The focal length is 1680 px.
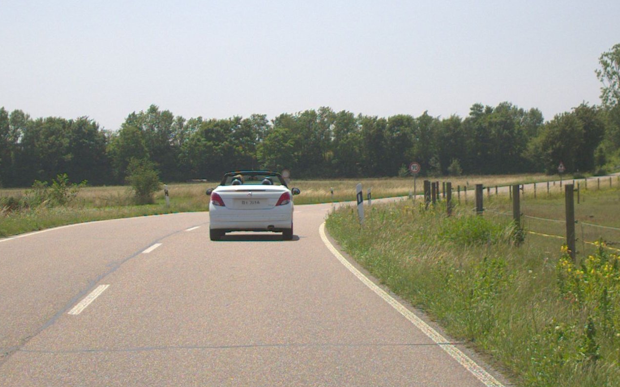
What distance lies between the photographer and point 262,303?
17.6 metres

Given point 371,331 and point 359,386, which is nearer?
point 359,386

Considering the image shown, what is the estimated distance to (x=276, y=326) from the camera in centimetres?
1515

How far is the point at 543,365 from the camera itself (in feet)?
38.0

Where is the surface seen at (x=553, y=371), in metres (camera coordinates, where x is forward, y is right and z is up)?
(10.90, 1.57, -1.14)

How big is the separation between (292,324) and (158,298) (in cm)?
305

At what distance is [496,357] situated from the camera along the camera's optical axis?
12.9 metres

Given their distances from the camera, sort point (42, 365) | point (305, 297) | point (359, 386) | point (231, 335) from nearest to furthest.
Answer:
1. point (359, 386)
2. point (42, 365)
3. point (231, 335)
4. point (305, 297)

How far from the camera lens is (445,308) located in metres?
16.2

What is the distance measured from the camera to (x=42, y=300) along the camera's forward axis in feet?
58.8

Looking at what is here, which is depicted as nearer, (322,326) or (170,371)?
(170,371)

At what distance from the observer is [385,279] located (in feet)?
71.0

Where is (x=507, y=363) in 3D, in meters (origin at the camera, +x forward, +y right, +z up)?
(12.38, 1.45, -1.24)

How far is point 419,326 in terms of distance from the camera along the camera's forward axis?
15.5 m

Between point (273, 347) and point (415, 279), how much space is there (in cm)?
584

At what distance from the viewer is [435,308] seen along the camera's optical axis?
16.8 metres

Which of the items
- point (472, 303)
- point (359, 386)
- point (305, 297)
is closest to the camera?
point (359, 386)

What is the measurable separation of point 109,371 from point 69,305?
5577mm

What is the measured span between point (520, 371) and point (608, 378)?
5.29 ft

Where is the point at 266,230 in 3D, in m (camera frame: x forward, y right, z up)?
(33.11, -0.86, -0.72)

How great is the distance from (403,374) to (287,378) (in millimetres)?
852

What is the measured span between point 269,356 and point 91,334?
2270 mm
